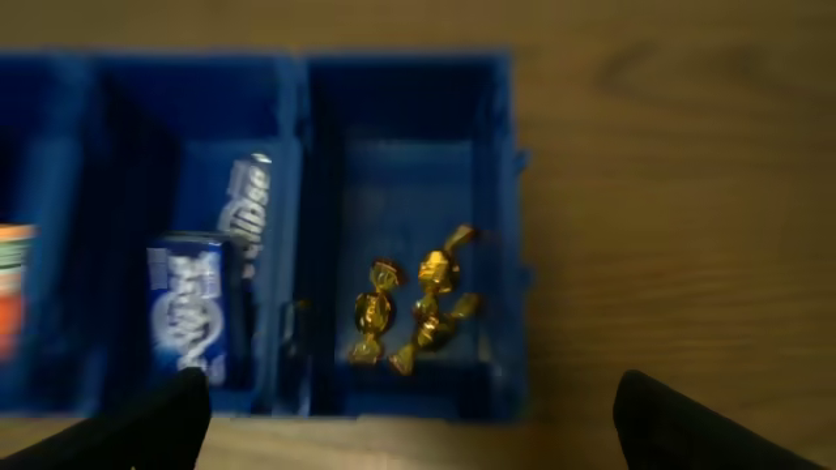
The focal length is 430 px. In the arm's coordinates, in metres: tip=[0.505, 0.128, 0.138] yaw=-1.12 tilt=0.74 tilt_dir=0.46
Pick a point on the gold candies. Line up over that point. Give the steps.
Gold candies: pixel (434, 327)
Spot straight below the gripper: (417, 355)
Offset right in the picture ≈ 0.009 m
Offset up in the picture ≈ 0.016 m
Picture right, in the arm's axes = (cos(yaw), sin(yaw)) = (cos(-1.12), sin(-1.12)) = (0.436, -0.900)
Picture up, in the arm's axes = (-sin(yaw), cos(yaw)) = (0.900, 0.436)
Move = offset right * picture right + offset up * picture up = 0.009 * (0.436, -0.900) + 0.016 * (0.900, 0.436) = (0.018, -0.001) m
Target = tip + move = (0.505, 0.128) + (0.018, -0.001) = (0.523, 0.127) m
Distance to move = sqrt(0.018^2 + (-0.001)^2) = 0.018 m
Lined up before the move (within 0.02 m)? 0.018 < 0.02, so yes
